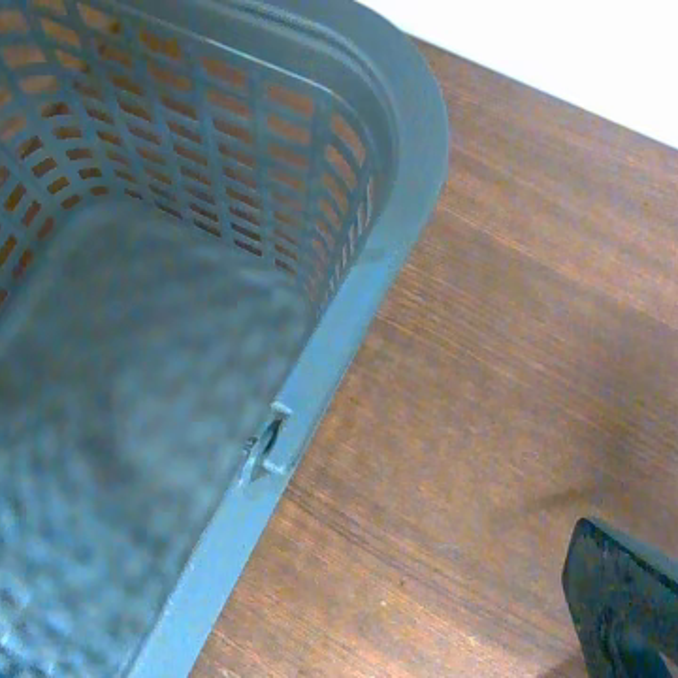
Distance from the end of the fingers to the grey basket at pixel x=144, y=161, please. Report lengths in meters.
Around 0.376 metres
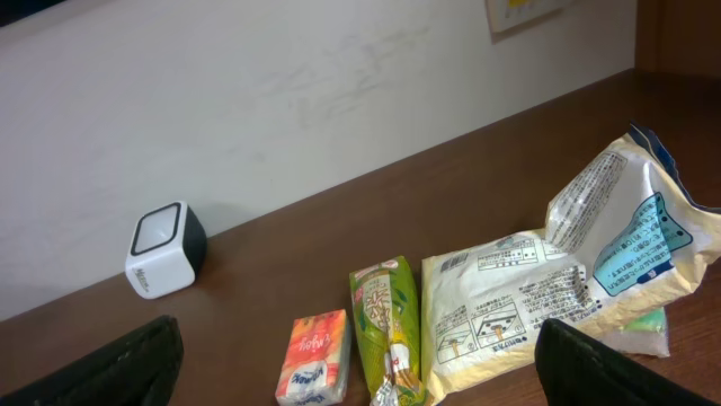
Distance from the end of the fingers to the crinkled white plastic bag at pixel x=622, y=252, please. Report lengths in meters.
Around 0.177 metres
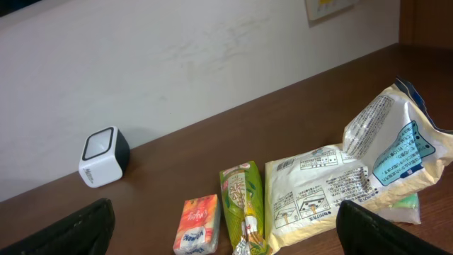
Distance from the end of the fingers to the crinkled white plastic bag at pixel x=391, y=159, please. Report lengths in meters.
Around 0.176 metres
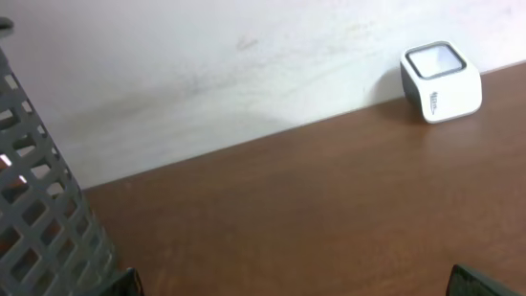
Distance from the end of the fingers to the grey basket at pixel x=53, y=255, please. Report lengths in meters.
Around 0.267 metres
